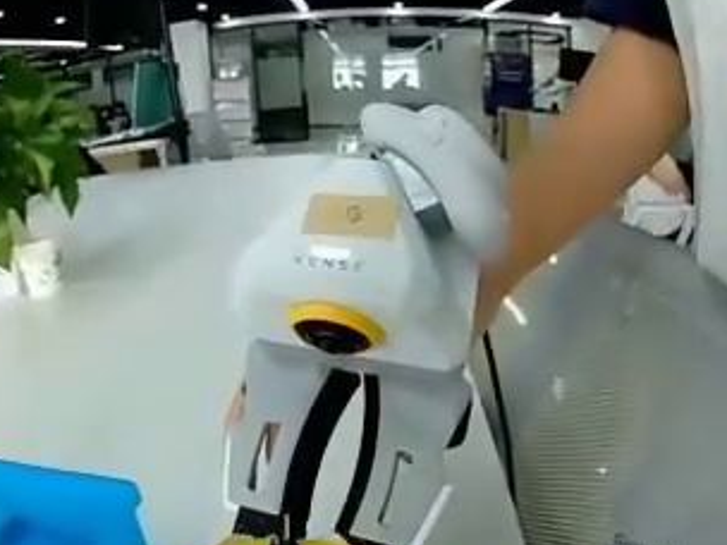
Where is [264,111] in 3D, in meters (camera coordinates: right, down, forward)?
(-1.028, -1.767, 5.201)

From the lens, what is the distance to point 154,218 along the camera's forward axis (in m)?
0.972

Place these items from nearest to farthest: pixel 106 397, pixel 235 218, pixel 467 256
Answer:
pixel 467 256 → pixel 106 397 → pixel 235 218

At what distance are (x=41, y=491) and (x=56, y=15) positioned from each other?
5243 millimetres

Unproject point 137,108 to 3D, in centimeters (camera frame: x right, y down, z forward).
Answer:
(-77.1, -59.5, 158.0)

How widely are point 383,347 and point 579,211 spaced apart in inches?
6.25

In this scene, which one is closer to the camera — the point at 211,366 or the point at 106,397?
the point at 106,397

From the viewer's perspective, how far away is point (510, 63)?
17.377 feet

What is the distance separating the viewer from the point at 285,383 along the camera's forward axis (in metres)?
0.181

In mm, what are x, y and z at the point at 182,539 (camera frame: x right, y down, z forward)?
(-99, 152, 244)

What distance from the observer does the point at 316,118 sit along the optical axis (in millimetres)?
5289

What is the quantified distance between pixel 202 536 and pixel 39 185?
505 millimetres

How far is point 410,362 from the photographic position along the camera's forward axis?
0.499 feet

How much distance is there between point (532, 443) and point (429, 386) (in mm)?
185

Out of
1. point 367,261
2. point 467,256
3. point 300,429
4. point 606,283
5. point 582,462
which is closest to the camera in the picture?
point 367,261

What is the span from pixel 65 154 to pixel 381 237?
1.938ft

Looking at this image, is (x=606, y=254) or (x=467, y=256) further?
(x=606, y=254)

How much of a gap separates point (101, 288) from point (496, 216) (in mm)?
608

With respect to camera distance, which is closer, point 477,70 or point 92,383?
point 92,383

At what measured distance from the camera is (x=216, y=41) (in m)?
4.909

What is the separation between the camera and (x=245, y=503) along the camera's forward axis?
16.5cm

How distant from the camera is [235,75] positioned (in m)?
5.037

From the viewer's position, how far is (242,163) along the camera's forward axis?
1607 millimetres
